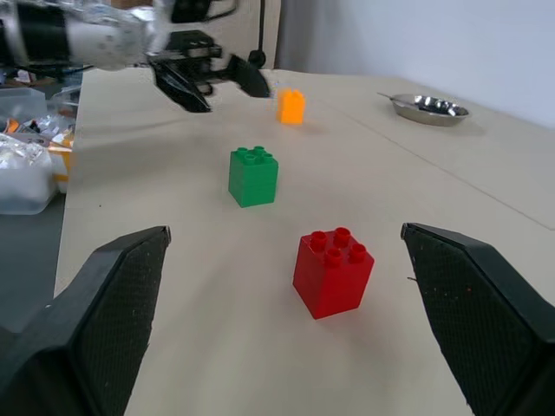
Input: From where the camera sits, is the orange cube near column 291, row 103 farther or closer than the red cube near column 334, row 264?
Output: farther
Input: As seen in the frame, should the red cube near column 334, row 264 be carried up or down to reach the orange cube near column 291, row 103?
Output: up
Input: Is the measured width of the orange cube near column 291, row 103 above 2 cm?
Output: yes
